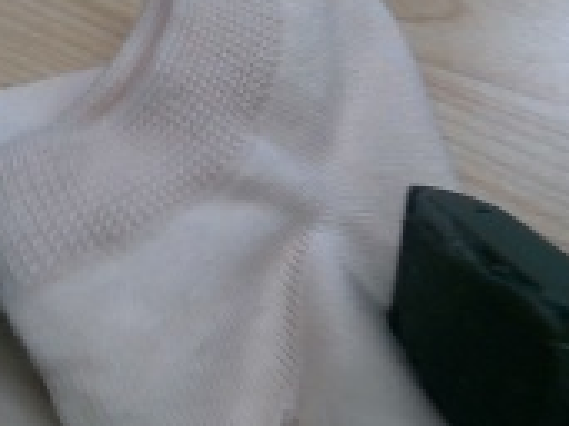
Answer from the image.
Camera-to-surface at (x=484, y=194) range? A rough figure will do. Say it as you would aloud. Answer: Five inches
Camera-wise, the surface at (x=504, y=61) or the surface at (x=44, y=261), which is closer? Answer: The surface at (x=44, y=261)
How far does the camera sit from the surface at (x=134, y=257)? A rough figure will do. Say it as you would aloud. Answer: Three inches
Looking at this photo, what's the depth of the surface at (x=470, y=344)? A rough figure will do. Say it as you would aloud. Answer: Three inches
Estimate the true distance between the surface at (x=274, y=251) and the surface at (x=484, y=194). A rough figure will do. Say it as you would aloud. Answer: Two inches
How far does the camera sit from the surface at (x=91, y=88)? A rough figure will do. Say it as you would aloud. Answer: Four inches
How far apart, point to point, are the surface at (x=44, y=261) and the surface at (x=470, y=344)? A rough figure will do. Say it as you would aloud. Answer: Two inches
